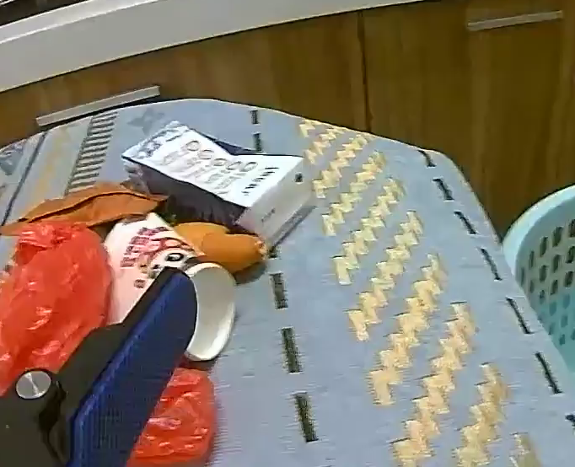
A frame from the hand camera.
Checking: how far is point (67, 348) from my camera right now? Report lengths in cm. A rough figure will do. I'd estimate 20 centimetres.
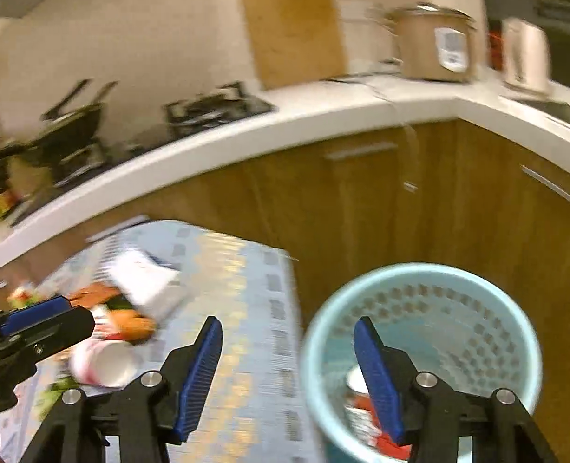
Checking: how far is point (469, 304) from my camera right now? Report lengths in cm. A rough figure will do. I'd estimate 32 centimetres.
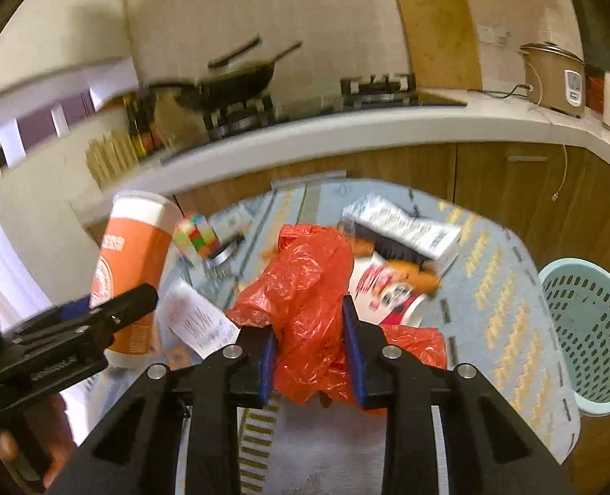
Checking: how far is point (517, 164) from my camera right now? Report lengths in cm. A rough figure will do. I'd estimate 39 centimetres.
